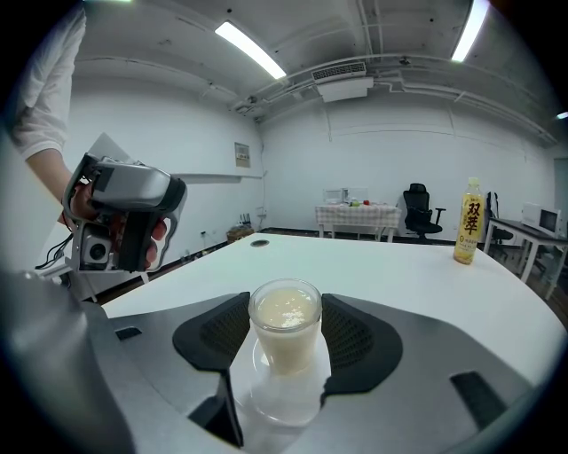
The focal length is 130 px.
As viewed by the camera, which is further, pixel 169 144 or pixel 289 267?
pixel 169 144

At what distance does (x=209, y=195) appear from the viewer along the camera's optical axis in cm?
229.5

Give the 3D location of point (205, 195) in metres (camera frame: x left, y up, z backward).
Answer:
(1.461, 0.613, -2.236)

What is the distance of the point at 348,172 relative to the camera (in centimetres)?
242.3

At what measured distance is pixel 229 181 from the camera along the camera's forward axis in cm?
263.1

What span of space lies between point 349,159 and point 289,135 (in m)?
1.484

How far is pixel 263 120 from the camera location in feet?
9.419

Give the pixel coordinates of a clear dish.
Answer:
(281, 402)

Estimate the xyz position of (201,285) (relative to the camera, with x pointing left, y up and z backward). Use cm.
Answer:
(19.1, -13.1, -26.9)

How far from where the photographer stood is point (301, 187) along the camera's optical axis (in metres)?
2.987

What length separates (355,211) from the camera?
5.001ft

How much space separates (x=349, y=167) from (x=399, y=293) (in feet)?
9.146

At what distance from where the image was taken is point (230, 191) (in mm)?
2683

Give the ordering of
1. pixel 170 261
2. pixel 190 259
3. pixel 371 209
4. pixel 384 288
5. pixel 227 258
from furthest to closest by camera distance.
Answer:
pixel 190 259 > pixel 170 261 > pixel 371 209 > pixel 227 258 > pixel 384 288

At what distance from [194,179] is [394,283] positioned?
2.728 meters

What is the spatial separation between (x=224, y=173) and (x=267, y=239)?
2.516 m

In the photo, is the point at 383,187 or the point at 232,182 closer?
the point at 383,187

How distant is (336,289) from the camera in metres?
0.237
